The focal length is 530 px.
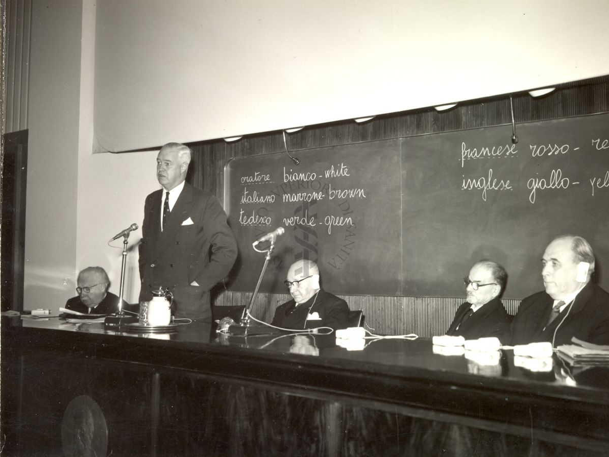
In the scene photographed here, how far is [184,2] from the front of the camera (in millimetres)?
4220

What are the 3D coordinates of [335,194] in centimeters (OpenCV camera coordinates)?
(23, -25, 391)

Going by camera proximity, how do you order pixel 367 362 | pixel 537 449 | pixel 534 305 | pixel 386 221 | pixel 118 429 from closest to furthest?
pixel 537 449 → pixel 367 362 → pixel 118 429 → pixel 534 305 → pixel 386 221

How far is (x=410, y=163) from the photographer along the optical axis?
357cm

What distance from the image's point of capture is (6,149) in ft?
13.1

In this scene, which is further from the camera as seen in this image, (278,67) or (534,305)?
(278,67)

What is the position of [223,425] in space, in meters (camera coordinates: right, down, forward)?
(-0.29, 0.70, 1.90)

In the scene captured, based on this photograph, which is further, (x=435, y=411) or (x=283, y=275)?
(x=283, y=275)

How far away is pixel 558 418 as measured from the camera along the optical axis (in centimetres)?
133

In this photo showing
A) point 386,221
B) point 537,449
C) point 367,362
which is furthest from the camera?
point 386,221

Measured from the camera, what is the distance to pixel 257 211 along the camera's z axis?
4.28 meters

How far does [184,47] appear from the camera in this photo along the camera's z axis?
4.20 m

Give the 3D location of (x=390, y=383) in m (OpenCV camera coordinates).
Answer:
(0.26, 0.47, 1.62)

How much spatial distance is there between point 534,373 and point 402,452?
0.43 m

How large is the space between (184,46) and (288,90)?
1.10 meters

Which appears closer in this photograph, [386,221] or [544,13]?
[544,13]

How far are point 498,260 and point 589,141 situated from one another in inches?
32.9

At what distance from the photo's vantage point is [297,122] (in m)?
3.67

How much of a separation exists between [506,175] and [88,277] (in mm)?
2906

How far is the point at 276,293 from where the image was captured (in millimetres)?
4168

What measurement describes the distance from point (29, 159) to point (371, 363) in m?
3.65

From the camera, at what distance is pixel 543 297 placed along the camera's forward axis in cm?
264

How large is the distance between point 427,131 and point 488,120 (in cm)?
40
